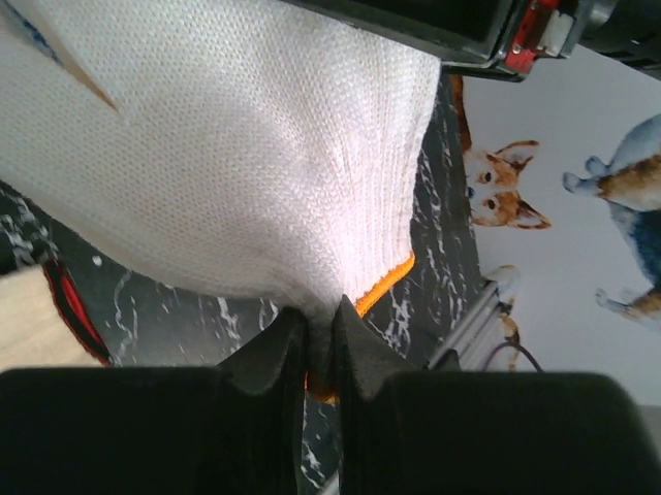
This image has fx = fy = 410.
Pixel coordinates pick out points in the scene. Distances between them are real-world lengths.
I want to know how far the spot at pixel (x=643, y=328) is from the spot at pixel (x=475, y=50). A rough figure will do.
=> Just about 70 cm.
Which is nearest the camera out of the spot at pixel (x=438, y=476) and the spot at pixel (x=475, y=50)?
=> The closer one is the spot at pixel (x=438, y=476).
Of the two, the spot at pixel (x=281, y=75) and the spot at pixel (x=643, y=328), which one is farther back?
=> The spot at pixel (x=643, y=328), it's more distant.
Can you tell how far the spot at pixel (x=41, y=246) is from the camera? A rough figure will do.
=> I'd say 22 cm.
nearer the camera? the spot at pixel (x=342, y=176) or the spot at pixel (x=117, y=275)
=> That would be the spot at pixel (x=342, y=176).
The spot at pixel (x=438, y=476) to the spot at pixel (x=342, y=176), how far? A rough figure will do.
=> Straight line: 11 cm.
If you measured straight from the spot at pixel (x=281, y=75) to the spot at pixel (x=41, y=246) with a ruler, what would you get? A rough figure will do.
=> 18 cm or so.
